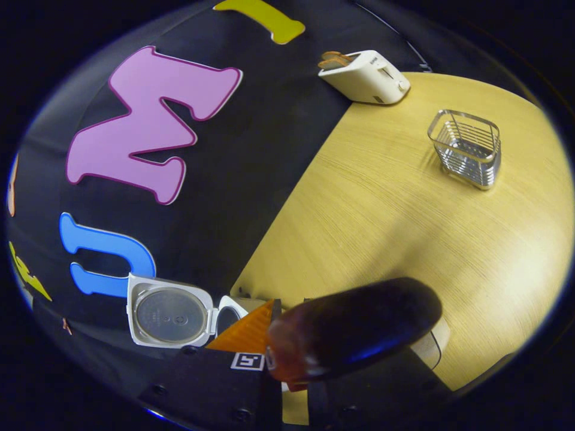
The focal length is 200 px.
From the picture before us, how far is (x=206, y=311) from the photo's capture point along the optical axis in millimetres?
415

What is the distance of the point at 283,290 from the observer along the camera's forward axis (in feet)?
1.665

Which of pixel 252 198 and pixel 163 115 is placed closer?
pixel 163 115

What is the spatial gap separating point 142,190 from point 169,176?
2.69 inches

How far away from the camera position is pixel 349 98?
470mm

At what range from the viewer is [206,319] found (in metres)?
0.405

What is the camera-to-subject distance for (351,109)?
0.500m

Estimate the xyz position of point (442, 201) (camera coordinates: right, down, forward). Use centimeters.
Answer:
(26.6, -3.0, 25.0)

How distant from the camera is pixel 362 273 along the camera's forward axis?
34.3 cm

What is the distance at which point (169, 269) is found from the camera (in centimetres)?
46.0

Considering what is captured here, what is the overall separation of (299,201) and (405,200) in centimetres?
31.6

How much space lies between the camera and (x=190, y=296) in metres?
0.389

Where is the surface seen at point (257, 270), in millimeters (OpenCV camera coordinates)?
(-102, 217, 636)

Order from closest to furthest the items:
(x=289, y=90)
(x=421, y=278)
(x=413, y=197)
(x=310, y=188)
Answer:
(x=421, y=278)
(x=413, y=197)
(x=289, y=90)
(x=310, y=188)

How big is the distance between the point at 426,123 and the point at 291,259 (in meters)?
0.527

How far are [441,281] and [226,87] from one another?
1.821 ft

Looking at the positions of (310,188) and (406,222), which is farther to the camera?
(310,188)
